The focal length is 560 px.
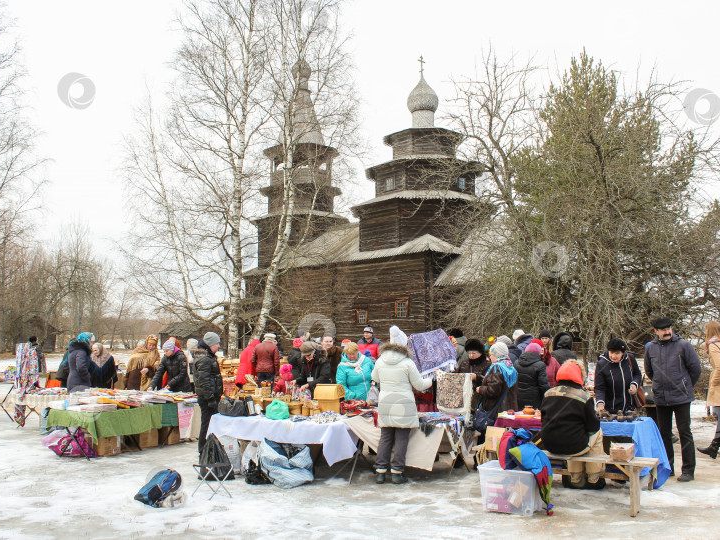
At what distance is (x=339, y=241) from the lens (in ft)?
103

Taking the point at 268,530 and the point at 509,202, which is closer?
the point at 268,530

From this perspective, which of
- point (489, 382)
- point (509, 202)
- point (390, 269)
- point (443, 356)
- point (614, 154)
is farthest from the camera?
point (390, 269)

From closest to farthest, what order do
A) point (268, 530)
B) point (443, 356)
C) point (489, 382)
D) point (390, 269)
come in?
point (268, 530)
point (489, 382)
point (443, 356)
point (390, 269)

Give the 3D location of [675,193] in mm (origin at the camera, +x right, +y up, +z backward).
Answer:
(7300, 1771, -12853)

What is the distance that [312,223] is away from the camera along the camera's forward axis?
17.5 metres

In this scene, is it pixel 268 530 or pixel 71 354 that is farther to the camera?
pixel 71 354

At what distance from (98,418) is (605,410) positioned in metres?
6.62

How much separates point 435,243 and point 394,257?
205 cm

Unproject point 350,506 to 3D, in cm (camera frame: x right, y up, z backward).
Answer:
(-9, -232, -553)

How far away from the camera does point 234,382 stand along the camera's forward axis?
413 inches

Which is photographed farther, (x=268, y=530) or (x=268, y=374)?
(x=268, y=374)

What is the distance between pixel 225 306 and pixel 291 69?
7.10 m

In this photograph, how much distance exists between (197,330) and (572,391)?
48.2ft

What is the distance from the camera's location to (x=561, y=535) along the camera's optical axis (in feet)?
15.2

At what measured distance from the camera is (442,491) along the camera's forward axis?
6089 mm

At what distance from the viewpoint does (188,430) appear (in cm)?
931

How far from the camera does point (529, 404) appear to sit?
7326mm

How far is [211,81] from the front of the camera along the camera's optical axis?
1610 centimetres

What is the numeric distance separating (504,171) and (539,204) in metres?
3.09

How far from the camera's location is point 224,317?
17.0 m

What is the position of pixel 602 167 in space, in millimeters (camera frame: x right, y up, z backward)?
(5517, 2333, -12678)

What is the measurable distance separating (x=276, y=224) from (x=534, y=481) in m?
14.5
